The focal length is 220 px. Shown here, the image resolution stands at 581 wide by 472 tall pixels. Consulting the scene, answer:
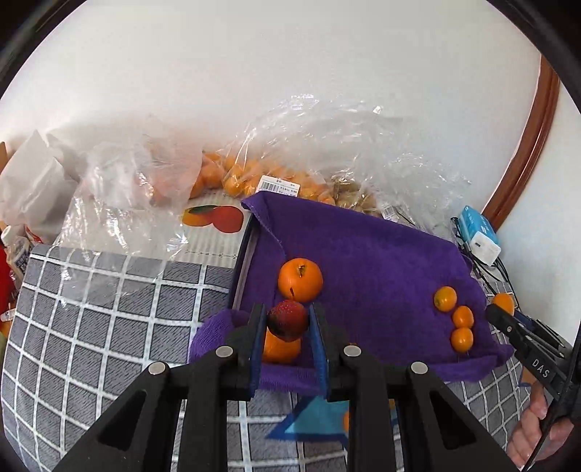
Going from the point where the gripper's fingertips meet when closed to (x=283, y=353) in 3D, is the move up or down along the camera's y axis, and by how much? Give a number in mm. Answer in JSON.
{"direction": "down", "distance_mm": 39}

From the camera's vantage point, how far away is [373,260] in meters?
0.275

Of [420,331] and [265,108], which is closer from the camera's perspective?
[420,331]

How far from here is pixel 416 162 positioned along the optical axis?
0.311 m

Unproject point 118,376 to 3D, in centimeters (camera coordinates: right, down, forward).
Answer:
(-14.0, 10.3, 12.3)

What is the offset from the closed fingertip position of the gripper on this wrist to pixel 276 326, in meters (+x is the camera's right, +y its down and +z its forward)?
(-0.005, 0.004, -0.020)

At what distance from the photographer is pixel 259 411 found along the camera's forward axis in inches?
5.51

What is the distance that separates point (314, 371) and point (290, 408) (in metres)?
0.044

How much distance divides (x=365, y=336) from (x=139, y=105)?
1.579 ft

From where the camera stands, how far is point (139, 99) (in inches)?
10.05

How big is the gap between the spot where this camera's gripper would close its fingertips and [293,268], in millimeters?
69

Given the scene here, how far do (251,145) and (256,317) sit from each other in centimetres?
27.0

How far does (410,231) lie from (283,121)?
0.802ft

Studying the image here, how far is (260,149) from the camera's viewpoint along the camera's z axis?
0.299 m

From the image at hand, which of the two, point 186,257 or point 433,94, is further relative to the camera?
point 433,94

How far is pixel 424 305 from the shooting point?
23.8cm

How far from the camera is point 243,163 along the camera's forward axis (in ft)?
0.976

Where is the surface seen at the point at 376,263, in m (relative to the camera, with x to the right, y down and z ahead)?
(0.114, 0.015, 0.273)

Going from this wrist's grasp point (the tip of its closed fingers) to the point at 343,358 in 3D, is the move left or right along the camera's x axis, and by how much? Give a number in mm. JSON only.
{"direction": "right", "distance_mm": 21}

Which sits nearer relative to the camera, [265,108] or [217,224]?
[217,224]

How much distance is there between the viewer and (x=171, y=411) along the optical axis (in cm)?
5.3

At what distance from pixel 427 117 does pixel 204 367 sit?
1.597 feet

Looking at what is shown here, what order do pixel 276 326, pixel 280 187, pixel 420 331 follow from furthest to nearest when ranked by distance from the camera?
1. pixel 280 187
2. pixel 420 331
3. pixel 276 326

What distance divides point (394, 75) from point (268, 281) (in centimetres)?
39.0

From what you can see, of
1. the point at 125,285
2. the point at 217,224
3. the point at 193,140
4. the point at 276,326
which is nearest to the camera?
the point at 276,326

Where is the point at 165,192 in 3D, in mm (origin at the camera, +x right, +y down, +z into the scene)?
(-135, -66, 217)

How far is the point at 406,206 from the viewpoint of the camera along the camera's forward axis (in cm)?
31.8
